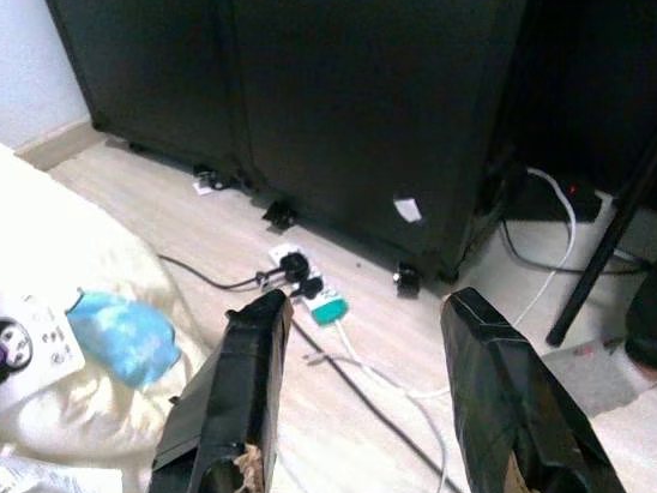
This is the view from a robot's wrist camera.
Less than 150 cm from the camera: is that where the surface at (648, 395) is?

Yes.

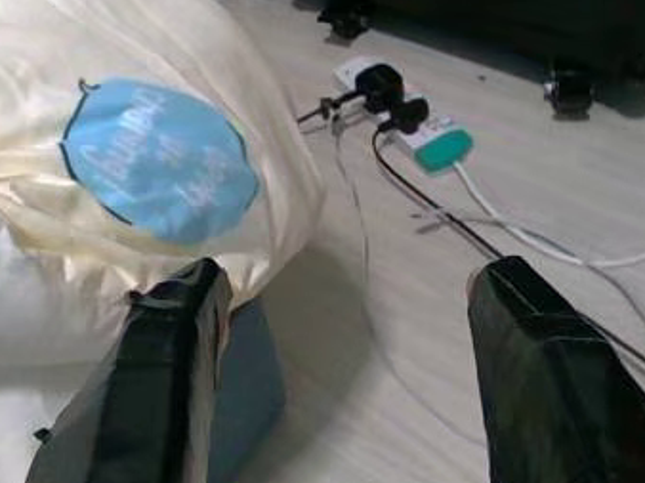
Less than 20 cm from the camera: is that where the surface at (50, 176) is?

No.

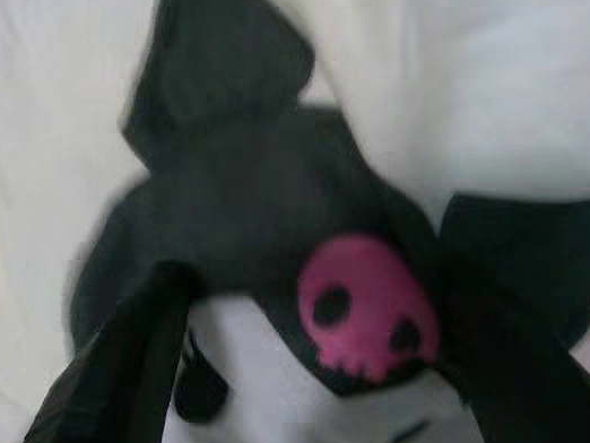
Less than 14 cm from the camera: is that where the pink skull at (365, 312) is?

Yes.

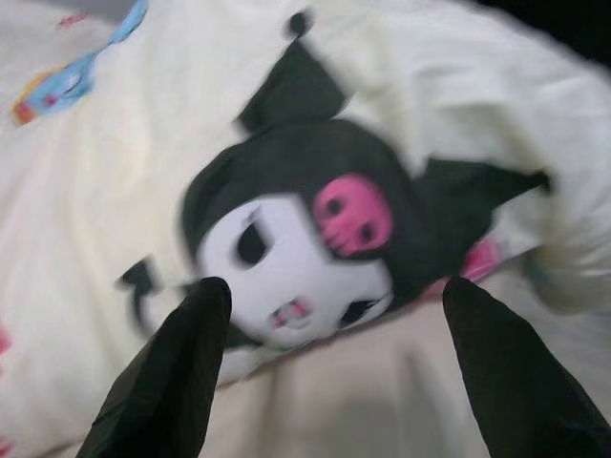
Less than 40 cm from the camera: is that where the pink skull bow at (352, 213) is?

Yes.

